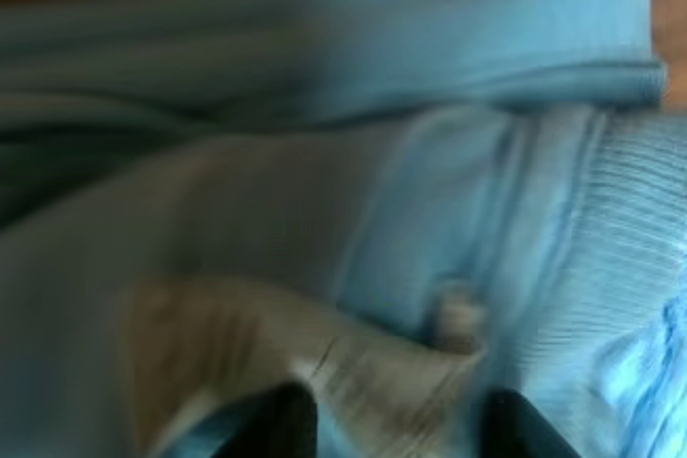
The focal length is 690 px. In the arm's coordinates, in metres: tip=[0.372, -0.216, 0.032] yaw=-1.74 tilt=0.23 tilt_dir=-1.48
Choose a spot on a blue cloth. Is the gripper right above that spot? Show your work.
Blue cloth: pixel (364, 135)
Where the gripper would land: (381, 361)
Offset right in the picture ≈ 0.001 m
Offset up in the picture ≈ 0.031 m
Picture right, in the arm's axes = (cos(yaw), sin(yaw)) = (cos(-1.74), sin(-1.74)) = (-0.168, -0.986)
Picture up, in the arm's axes = (-sin(yaw), cos(yaw)) = (0.986, -0.168)
Move = offset right · picture right + offset up · picture up = 0.001 · (-0.168, -0.986) + 0.031 · (0.986, -0.168) = (0.030, -0.006) m
New position = tip + move = (0.372, -0.216) + (0.030, -0.006) = (0.402, -0.222) m
Length of the move = √(0.030² + (-0.006)²) = 0.031 m
Lined up (within 0.02 m)? 0.031 ≥ 0.02, so no
